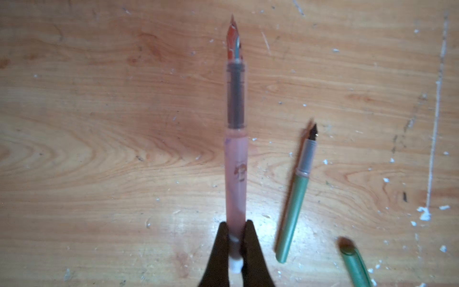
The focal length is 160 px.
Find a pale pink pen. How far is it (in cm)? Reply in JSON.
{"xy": [236, 174], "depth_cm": 7.8}
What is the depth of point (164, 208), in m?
0.15
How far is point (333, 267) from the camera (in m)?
0.16
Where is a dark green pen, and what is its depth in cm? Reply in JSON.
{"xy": [294, 206], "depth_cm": 14.2}
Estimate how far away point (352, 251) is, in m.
0.15
